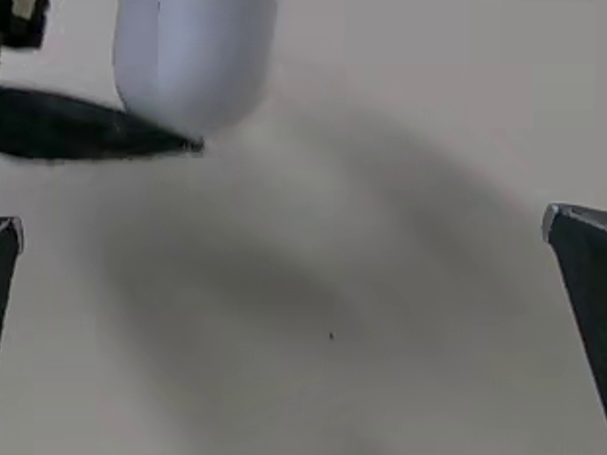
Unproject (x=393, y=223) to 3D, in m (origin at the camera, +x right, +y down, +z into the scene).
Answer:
(0.027, -0.002, 0.237)

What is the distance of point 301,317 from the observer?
0.224 meters

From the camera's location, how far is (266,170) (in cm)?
26.7

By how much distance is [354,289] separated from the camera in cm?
22.5

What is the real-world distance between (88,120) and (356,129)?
125 millimetres

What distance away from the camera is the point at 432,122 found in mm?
259

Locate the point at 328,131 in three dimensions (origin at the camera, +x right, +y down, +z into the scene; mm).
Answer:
(9, -34, 270)

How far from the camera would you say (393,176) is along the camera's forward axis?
24.9 centimetres

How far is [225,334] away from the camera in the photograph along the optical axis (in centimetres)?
22.8

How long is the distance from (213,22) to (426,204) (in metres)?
0.140

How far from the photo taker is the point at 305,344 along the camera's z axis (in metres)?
0.217

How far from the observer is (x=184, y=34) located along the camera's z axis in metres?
0.110

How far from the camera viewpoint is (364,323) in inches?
8.52

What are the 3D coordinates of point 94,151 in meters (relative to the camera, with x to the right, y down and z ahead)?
(-0.047, -0.017, 0.165)
